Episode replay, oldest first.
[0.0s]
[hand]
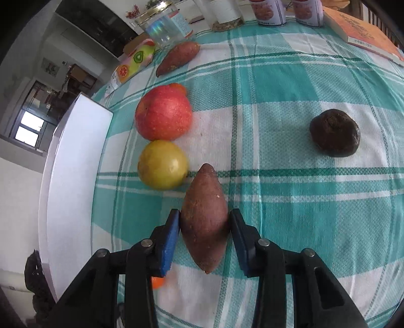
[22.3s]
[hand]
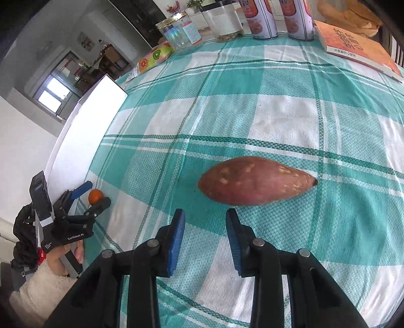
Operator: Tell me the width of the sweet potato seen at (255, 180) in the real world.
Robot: 3.6 centimeters.
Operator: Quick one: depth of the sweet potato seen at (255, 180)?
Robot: 10.0 centimeters.
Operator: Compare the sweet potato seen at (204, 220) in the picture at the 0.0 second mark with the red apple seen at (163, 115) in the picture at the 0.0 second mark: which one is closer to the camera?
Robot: The sweet potato.
